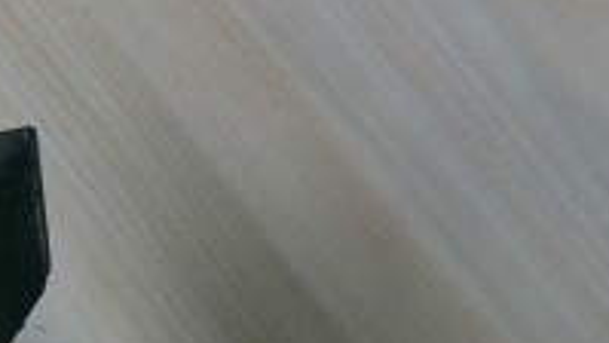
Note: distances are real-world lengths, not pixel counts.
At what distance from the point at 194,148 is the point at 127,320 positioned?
1.50 inches

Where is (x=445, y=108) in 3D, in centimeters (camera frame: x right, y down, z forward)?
(3.1, -1.4, 15.0)

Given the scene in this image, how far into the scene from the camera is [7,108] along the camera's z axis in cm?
14.1

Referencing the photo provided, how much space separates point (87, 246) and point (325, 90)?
61mm

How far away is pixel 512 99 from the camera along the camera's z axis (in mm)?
152

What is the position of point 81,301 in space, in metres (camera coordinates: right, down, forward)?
(-0.046, 0.027, 0.138)

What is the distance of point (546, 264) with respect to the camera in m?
0.148

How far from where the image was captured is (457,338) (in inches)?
5.70

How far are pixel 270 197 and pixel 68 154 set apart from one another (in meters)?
0.044

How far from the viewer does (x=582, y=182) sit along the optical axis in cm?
15.1

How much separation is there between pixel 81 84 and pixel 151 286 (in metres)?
0.046

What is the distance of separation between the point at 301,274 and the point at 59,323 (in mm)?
51

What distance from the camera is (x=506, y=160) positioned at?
15.0cm

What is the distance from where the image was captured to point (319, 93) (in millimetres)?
148

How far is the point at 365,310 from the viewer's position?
14.4cm

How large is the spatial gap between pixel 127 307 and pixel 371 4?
86mm

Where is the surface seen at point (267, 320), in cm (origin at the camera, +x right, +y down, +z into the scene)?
(-0.8, 3.1, 14.2)

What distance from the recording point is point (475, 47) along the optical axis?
6.01 inches
